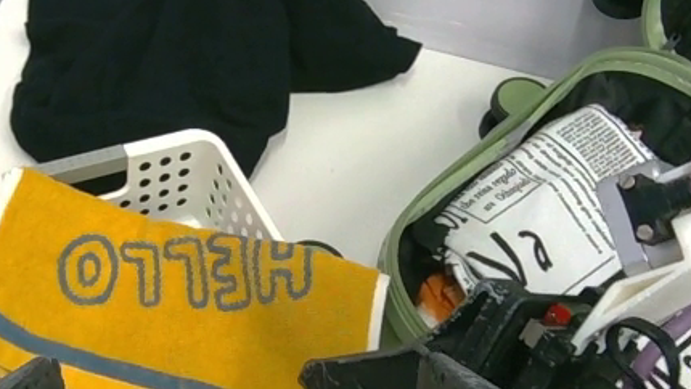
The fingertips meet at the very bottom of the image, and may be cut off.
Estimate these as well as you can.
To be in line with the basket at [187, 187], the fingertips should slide 0.04 m to the left.
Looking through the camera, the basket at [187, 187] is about 0.50 m away.
